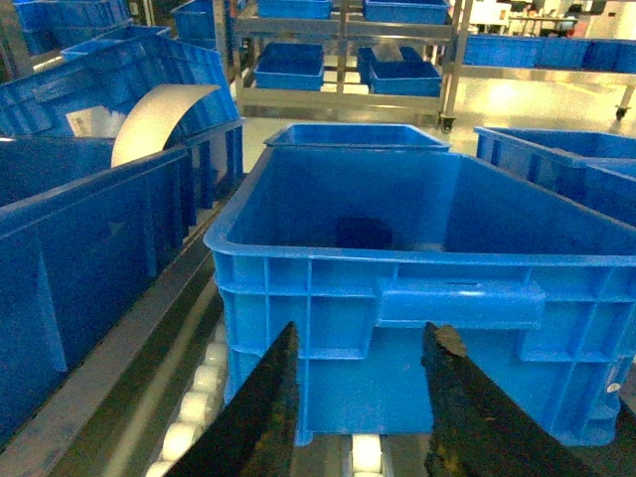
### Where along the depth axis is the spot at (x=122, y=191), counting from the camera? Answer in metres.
0.429 metres

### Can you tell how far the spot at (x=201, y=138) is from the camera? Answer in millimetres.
700 millimetres

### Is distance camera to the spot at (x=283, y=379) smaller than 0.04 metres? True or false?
False

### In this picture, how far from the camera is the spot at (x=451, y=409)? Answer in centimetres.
8.1 centimetres

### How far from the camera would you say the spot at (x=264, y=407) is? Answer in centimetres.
7.1 centimetres

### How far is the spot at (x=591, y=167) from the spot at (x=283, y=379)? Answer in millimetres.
655 millimetres

